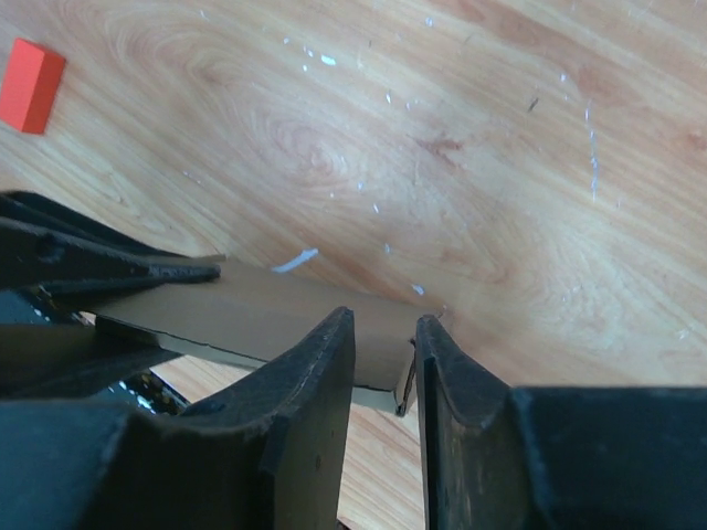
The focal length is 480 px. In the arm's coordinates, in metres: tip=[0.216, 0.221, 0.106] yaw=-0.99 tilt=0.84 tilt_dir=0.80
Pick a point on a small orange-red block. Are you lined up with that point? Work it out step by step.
Small orange-red block: at (34, 63)
Spot straight below the gripper: (437, 286)
Offset right in the picture: about -0.236 m
Offset up in the picture: about 0.129 m
Picture right, in the arm's axes = (cos(yaw), sin(yaw)) = (cos(-0.99), sin(-0.99)) = (0.549, -0.836)
Picture up, in the arm's axes = (-sin(yaw), cos(yaw)) = (0.836, 0.549)
Move = offset right * picture right + offset up * picture up = -0.236 * (0.549, -0.836) + 0.129 * (0.836, 0.549) = (-0.022, 0.268) m
New position = tip + move = (0.216, 0.221) + (-0.022, 0.268) = (0.194, 0.489) m
Distance to move = sqrt((-0.022)^2 + 0.268^2) = 0.269 m
Lined up (within 0.02 m)? 0.269 >= 0.02, so no
